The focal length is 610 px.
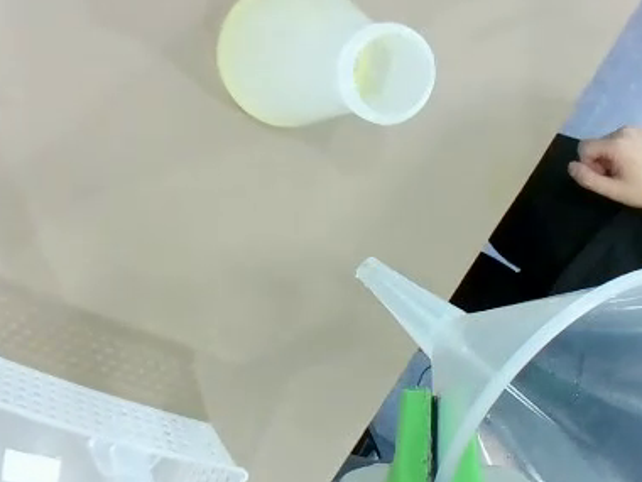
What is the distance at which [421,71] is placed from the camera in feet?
0.930

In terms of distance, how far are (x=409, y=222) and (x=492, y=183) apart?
0.085m

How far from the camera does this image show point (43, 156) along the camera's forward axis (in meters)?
0.385

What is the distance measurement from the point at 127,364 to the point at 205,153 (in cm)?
17.4

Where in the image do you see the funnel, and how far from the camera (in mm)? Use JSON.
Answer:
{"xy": [610, 381], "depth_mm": 156}

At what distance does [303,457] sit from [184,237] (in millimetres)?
245

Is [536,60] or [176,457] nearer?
[176,457]

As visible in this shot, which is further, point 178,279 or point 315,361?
point 315,361

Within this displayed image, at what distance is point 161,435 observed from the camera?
437mm

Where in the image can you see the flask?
(320, 51)

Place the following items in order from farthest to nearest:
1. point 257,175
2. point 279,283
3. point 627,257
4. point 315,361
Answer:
1. point 627,257
2. point 315,361
3. point 279,283
4. point 257,175

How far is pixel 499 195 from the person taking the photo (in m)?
0.525

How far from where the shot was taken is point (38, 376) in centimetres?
42.7

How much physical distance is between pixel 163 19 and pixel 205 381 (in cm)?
27.9

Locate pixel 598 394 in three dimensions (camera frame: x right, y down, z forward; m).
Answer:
(0.079, 0.044, 0.158)

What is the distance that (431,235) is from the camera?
20.30 inches

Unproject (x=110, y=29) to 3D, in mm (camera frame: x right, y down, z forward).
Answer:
(-141, -139, 373)

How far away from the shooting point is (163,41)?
0.388m

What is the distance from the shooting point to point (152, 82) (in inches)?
15.58
